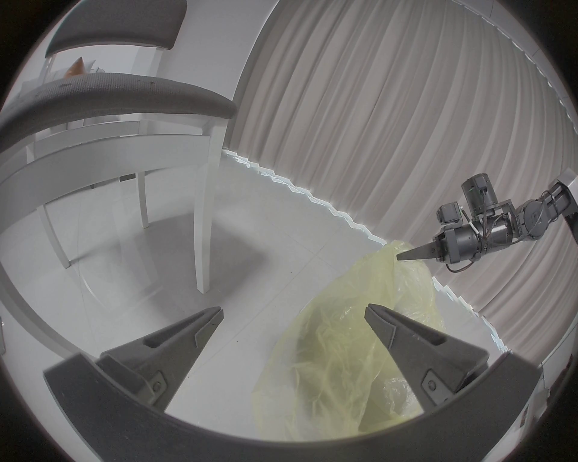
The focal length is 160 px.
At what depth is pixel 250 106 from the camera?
1.39 m

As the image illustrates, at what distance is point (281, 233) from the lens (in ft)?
2.52

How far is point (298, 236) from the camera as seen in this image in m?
0.81

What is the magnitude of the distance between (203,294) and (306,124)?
1469 millimetres

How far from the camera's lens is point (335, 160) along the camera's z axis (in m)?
1.17

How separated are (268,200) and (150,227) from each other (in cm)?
69.9

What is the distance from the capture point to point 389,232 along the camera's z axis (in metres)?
1.14

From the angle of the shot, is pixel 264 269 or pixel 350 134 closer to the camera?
pixel 264 269

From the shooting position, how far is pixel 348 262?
0.78 meters

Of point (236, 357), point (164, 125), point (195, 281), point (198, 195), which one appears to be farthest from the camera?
point (195, 281)

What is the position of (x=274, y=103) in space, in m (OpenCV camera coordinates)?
(-0.152, -1.266, 1.256)

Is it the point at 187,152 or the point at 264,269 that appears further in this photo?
the point at 264,269

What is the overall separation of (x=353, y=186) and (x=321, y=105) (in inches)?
30.03

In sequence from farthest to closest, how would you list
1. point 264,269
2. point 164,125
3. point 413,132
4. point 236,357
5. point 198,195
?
point 413,132, point 264,269, point 236,357, point 198,195, point 164,125

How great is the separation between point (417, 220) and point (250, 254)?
47.08 inches

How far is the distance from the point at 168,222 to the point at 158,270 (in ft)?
0.81

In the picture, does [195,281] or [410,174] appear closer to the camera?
[195,281]

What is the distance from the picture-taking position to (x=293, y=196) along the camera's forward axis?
1278mm

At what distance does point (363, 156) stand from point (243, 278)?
1173mm

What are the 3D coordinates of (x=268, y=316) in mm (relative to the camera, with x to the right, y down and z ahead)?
(-61, 240, 407)

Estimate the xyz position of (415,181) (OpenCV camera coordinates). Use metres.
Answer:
(0.922, -0.371, 0.916)

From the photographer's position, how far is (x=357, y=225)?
122.9 centimetres

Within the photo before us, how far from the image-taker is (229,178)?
1.12 meters
